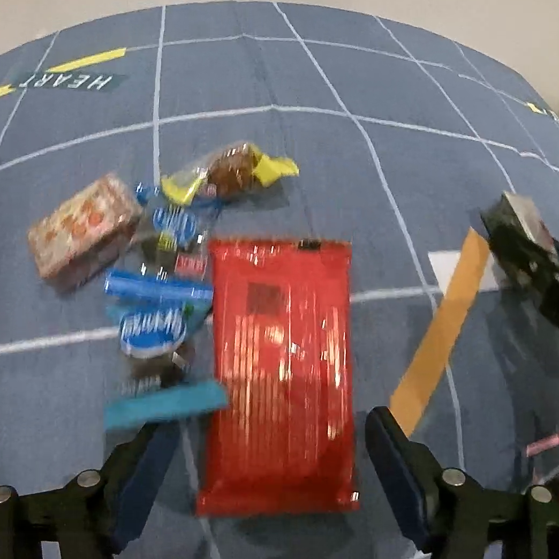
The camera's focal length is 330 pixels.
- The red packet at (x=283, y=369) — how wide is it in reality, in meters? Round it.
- I'd estimate 0.05 meters.
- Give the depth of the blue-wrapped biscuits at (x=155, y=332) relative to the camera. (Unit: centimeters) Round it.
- 11 centimeters from the camera.
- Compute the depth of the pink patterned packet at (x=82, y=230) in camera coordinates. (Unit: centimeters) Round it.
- Roughly 11 centimeters.
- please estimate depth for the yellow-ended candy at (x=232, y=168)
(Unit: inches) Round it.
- Somewhere near 5 inches.
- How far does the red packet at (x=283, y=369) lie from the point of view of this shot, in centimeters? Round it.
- Around 12 centimeters.
